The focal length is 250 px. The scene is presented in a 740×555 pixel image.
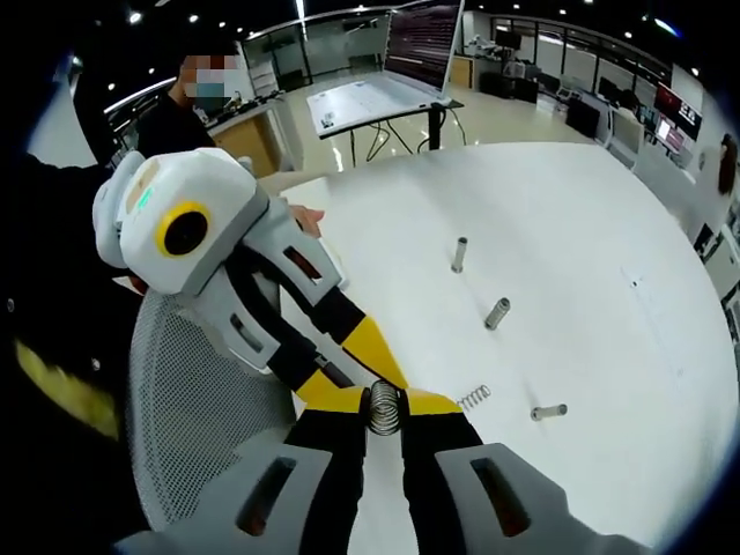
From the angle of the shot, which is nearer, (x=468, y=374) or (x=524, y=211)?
(x=468, y=374)

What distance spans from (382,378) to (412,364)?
148mm

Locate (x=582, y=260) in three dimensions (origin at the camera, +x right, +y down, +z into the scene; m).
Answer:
(0.339, -0.037, 0.306)

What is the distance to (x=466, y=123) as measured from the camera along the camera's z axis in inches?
93.49

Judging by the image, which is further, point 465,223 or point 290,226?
point 465,223

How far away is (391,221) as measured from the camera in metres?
0.392

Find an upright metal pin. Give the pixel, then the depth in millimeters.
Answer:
[459, 256], 298 millimeters

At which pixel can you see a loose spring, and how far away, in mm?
[474,399], 231 mm

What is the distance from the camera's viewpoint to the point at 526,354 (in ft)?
0.813

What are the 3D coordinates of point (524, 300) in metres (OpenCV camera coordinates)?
(0.193, 0.023, 0.287)

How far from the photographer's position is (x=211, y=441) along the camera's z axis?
6.56 inches

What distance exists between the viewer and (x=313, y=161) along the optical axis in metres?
2.106

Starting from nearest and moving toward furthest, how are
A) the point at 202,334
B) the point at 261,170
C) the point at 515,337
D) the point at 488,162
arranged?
the point at 202,334 < the point at 515,337 < the point at 488,162 < the point at 261,170

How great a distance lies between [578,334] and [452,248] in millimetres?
226

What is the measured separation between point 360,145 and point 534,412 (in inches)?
99.89

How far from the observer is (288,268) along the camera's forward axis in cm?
12.3

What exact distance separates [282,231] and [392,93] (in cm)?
48.7

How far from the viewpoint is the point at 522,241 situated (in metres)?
0.341

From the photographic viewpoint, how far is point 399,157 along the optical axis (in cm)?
51.1
